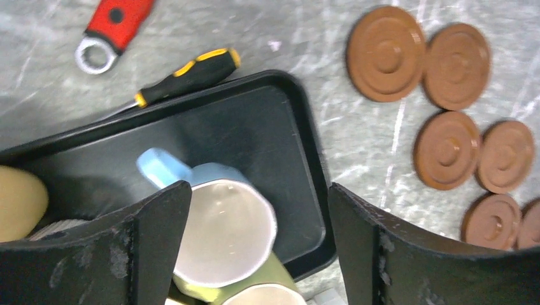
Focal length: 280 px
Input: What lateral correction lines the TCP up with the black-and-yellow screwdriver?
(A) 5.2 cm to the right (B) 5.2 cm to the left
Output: B
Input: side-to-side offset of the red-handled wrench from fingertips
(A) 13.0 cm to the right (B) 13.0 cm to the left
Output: B
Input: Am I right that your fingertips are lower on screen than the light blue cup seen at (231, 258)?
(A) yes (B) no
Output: B
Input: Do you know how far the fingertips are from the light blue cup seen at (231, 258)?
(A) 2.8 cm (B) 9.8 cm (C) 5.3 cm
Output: B
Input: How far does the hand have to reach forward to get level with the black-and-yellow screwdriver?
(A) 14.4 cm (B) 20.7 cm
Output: A
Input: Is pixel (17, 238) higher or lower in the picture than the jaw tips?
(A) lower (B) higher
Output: A
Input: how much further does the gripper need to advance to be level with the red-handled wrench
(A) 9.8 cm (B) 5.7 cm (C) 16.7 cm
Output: C
